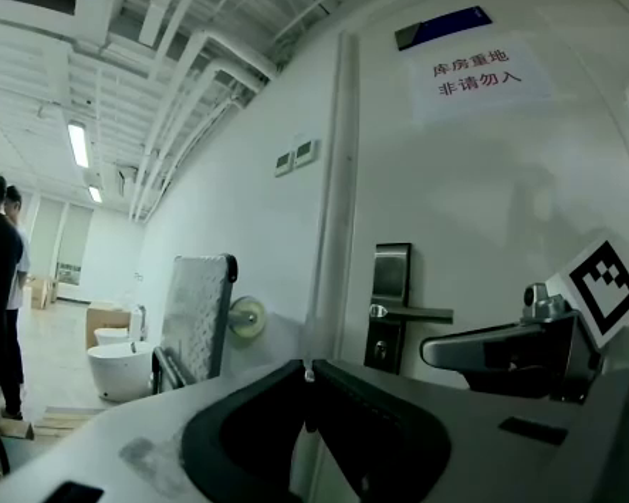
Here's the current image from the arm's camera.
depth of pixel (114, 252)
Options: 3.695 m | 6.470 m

3.695 m

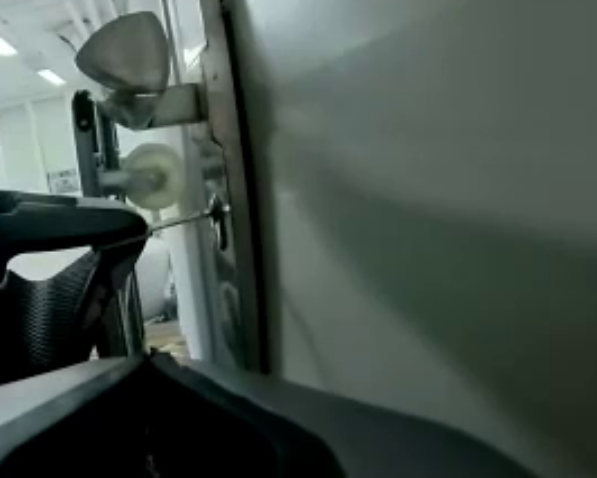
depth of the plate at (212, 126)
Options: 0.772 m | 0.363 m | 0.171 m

0.171 m

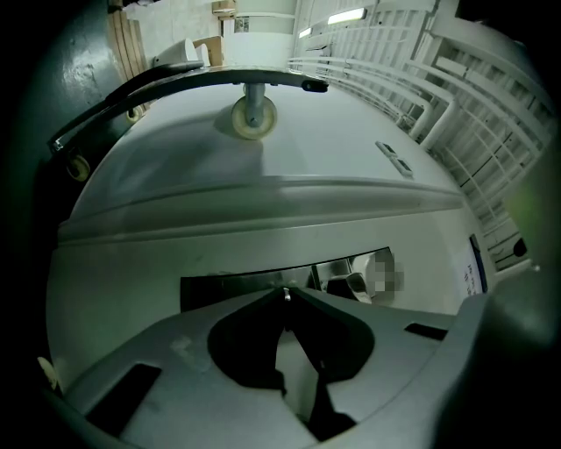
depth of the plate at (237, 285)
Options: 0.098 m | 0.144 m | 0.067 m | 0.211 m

0.144 m

